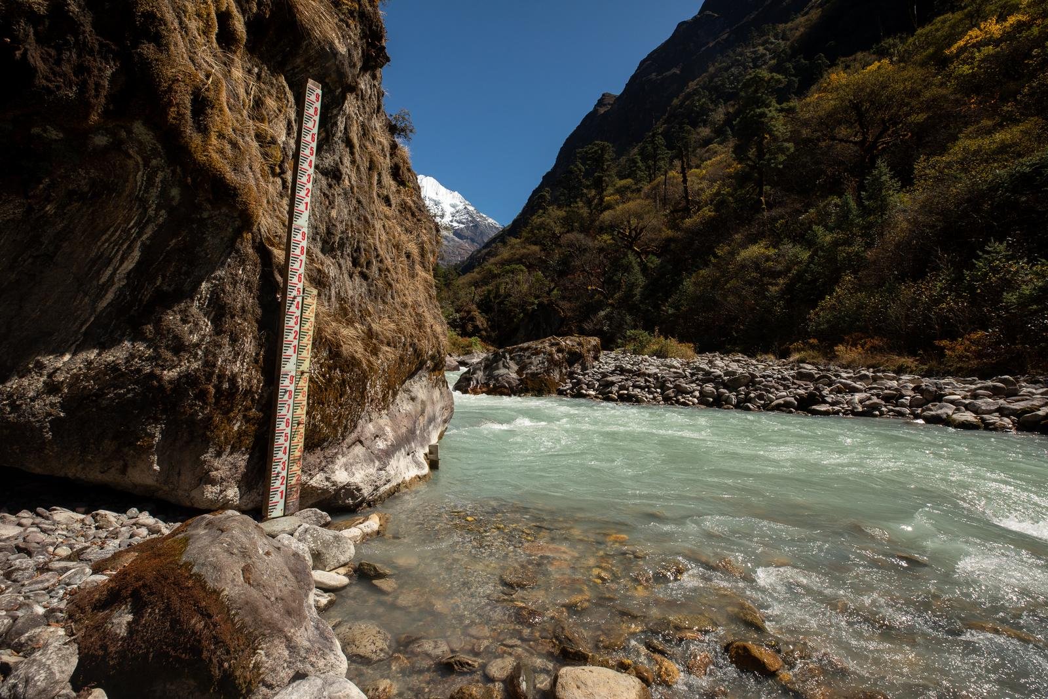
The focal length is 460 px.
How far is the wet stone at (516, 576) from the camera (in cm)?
304.1
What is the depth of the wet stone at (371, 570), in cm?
303.5
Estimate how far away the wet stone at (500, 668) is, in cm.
219.7
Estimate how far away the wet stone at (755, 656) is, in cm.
224.8
